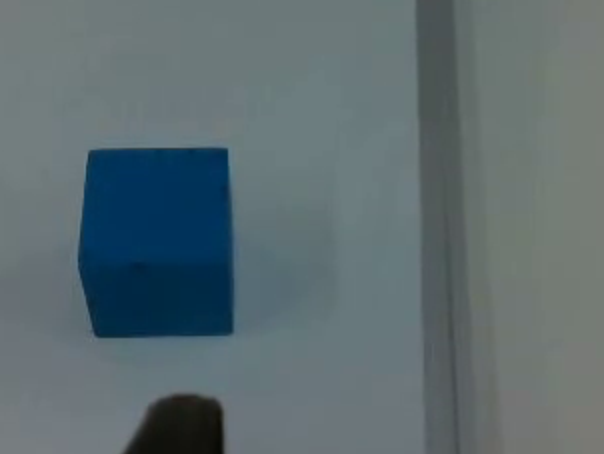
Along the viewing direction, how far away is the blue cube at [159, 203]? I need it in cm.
40.3
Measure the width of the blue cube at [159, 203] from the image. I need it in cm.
4.9
